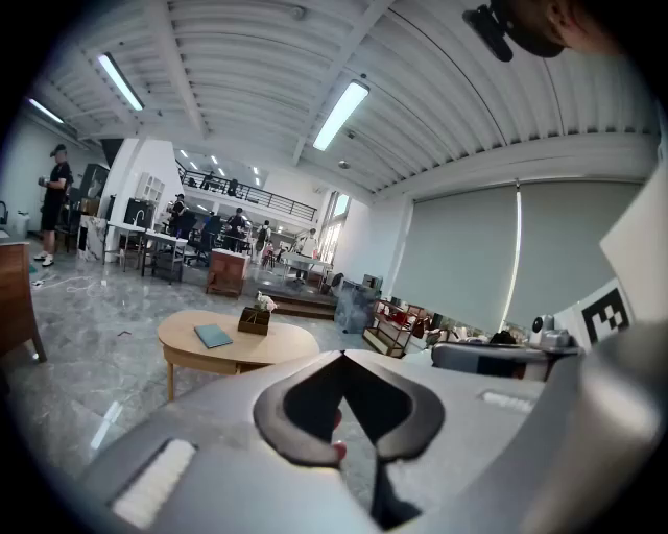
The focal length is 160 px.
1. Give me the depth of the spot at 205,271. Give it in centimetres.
245.1
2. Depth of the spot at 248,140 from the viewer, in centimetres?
214.5
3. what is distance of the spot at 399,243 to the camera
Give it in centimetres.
251.8
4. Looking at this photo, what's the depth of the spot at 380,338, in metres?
2.052
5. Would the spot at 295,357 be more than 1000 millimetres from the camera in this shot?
no
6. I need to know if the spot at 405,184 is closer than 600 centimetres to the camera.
yes
